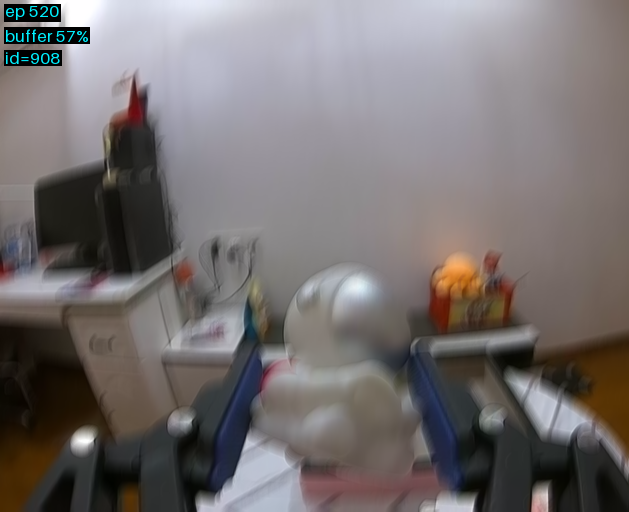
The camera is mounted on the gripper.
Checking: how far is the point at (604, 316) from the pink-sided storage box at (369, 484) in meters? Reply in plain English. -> They're about 2.02 meters apart.
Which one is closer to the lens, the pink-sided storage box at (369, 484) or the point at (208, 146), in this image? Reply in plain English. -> Pretty sure it's the pink-sided storage box at (369, 484).
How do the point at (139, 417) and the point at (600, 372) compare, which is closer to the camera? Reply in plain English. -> The point at (139, 417) is the nearer one.
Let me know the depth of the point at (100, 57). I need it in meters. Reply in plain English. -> Approximately 1.31 meters.
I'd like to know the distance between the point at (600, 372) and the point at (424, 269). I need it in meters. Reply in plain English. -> roughly 1.24 meters
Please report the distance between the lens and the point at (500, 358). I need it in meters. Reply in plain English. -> 1.16 meters.
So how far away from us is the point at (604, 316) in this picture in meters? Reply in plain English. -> The depth is 1.48 meters.
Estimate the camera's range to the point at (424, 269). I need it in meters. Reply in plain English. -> About 1.47 meters.
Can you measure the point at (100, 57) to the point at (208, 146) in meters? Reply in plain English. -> Estimated: 0.86 meters.
